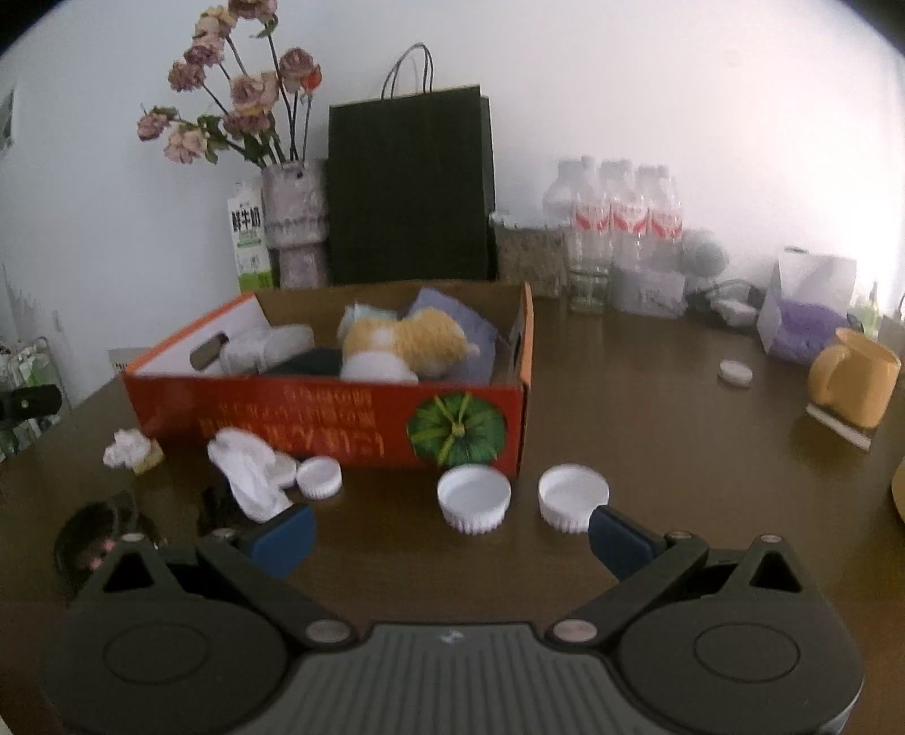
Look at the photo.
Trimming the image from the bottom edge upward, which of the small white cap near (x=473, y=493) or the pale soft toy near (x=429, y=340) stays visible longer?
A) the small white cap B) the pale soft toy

B

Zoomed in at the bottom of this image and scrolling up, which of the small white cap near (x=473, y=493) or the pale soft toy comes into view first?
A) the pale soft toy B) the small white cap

B

